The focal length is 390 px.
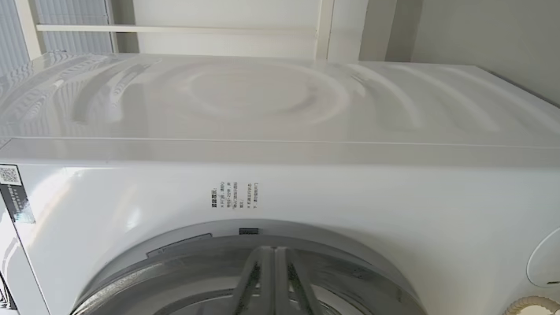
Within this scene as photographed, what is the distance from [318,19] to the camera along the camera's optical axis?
107.3 centimetres

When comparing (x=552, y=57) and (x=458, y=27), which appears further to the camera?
(x=458, y=27)

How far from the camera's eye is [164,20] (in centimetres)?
107.7

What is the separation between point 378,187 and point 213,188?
0.499ft

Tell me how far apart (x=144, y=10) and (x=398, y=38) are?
0.679 m

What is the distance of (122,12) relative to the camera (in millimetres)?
1058

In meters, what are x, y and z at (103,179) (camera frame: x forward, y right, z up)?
(0.346, -0.162, -0.021)

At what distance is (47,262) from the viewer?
37.8 centimetres

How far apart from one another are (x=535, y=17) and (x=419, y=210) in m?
0.449

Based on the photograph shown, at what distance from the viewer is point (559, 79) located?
56.0 cm

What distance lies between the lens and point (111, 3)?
1.046 meters

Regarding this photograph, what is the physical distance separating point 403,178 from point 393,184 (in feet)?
0.035

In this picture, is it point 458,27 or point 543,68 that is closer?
point 543,68

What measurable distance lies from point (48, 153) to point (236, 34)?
816 millimetres

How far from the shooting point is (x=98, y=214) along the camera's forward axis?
358mm

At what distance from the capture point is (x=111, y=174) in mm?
343

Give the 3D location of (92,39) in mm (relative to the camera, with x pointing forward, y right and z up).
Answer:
(1057, -512, 321)

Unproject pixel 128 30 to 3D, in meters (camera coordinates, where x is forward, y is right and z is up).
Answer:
(1.040, -0.403, 0.338)

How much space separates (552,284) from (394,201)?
26.0 centimetres

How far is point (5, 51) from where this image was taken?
3.489 feet
